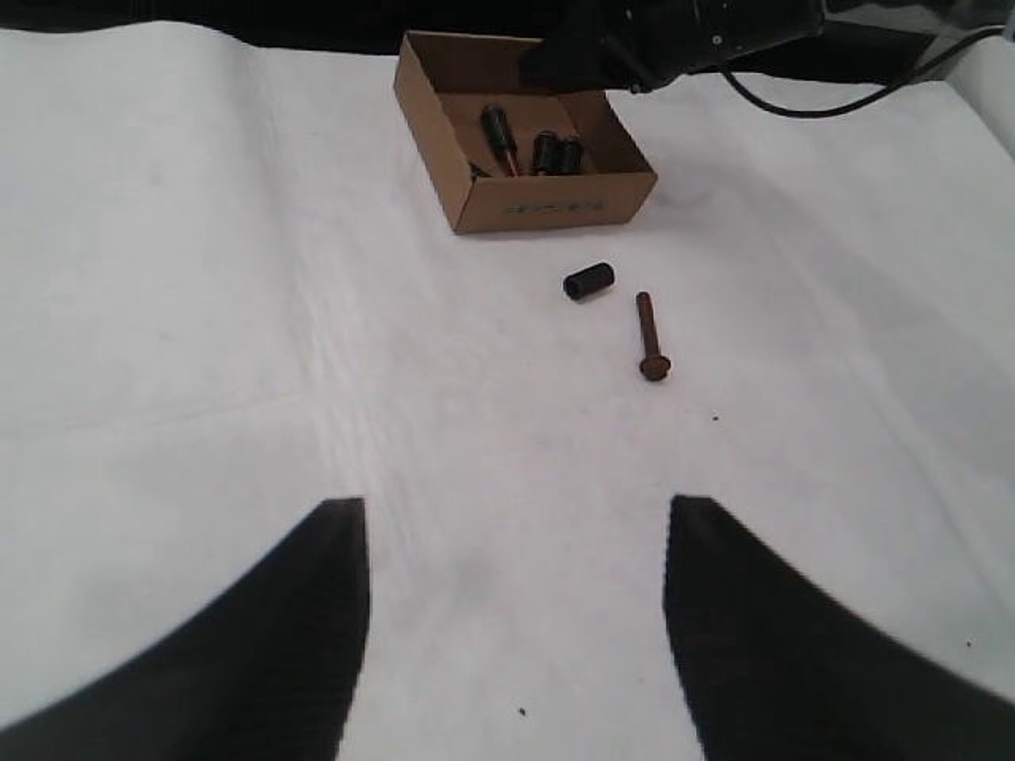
object width the cardboard box at (547, 205): 16.4cm
point-to-point distance the rusty bolt at (649, 333)–the cardboard box at (547, 205): 11.6cm
estimated depth of the cardboard box at (547, 205): 55.8cm
